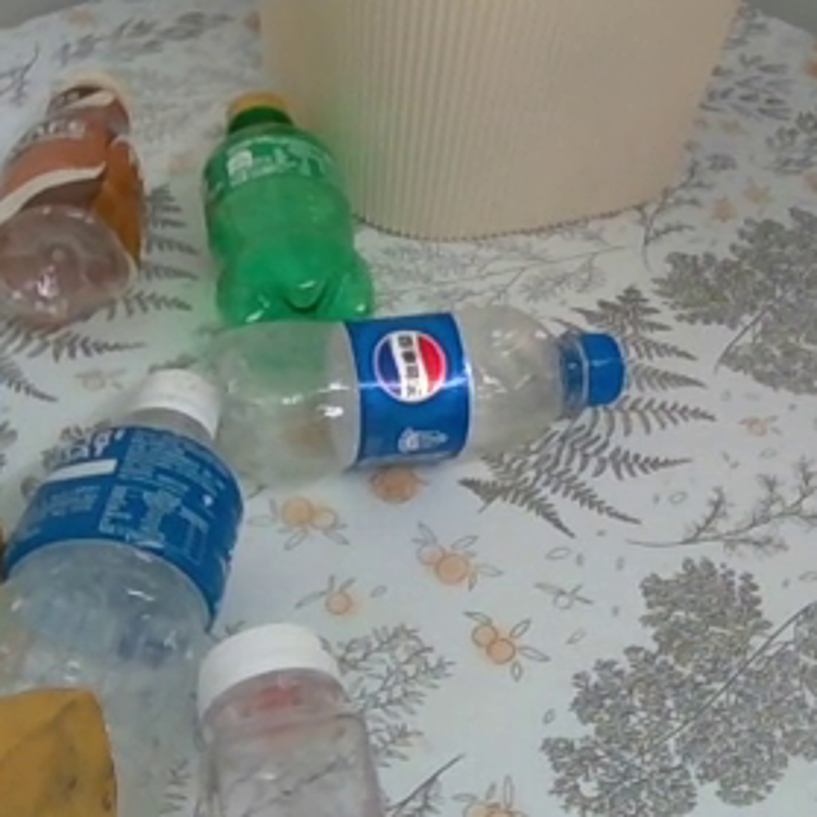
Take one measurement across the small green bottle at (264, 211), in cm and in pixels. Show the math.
Actual size ≈ 5.8 cm
Opposite edges: (206, 219), (345, 201)
Size in pixels = √((345 - 206)² + (219 - 201)²) = 140 px
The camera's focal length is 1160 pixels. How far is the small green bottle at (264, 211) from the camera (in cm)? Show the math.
Distance = focal length × actual size / size in pixels = 1160 × 5.8 / 140 = 48.1 cm
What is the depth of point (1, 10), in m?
0.683
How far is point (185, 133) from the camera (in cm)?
59.2
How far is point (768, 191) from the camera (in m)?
0.648
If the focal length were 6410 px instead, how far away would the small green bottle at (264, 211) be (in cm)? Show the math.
Distance = focal length × actual size / size in pixels = 6410 × 5.8 / 140 = 265.6 cm
